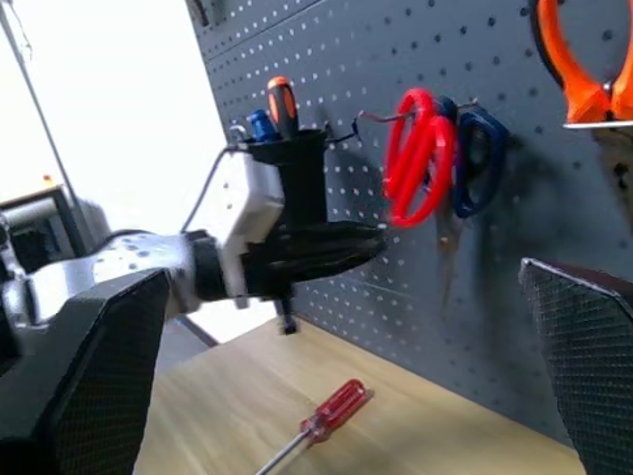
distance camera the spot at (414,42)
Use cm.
38.9 cm.
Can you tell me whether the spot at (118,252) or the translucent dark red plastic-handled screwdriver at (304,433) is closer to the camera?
The spot at (118,252).
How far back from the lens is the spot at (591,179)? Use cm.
31.2 cm.
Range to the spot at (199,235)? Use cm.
37.0 cm.
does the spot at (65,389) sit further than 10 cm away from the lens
Nope.
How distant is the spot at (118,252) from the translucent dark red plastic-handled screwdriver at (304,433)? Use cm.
25.9 cm.
